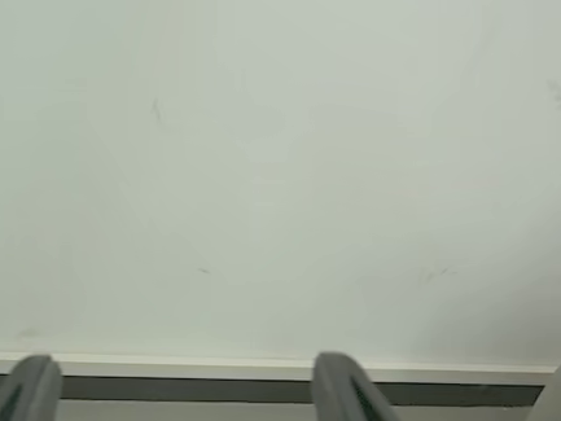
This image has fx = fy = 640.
How far does the camera sit from point <547, 413>? around 666 mm
Point <483, 130> — depth? around 767 mm
Estimate the camera's range to point <149, 189>. around 686 mm
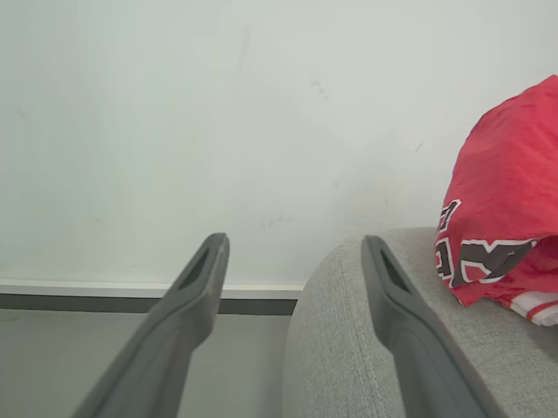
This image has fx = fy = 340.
How far does the camera sit from point <34, 63>? around 473 mm
The baseboard near <64, 293> — depth? around 641 mm
Estimate the camera's range to the grey seat near <351, 372>. around 207 mm
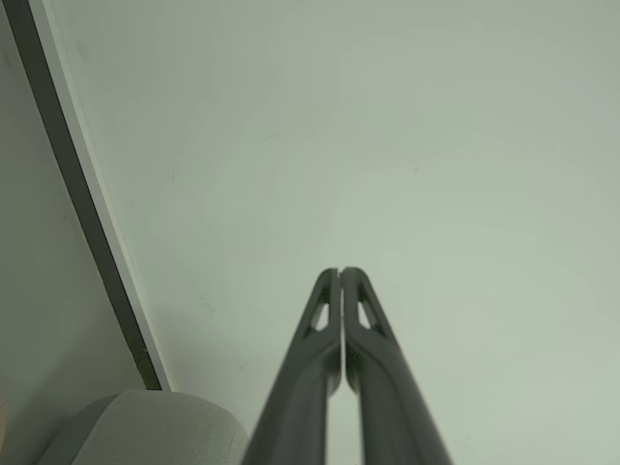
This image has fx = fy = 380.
How far does the camera sit from point <554, 21>? around 514 mm
Point <617, 100> — depth? around 551 mm
Estimate the camera's range to point <582, 358>. around 812 mm
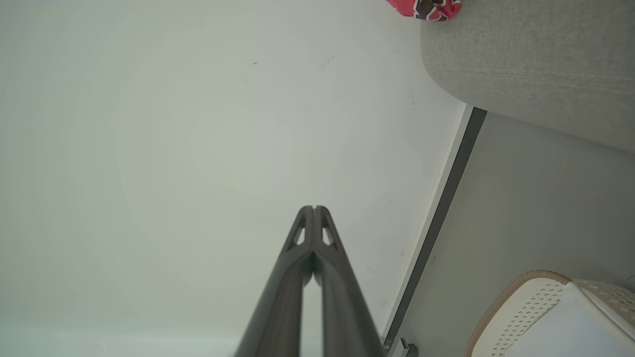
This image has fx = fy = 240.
How far does the camera sit from the seat near <535, 64>? around 174 mm
Point <58, 288> — depth? around 801 mm
Estimate the camera's range to point <265, 251>. around 802 mm
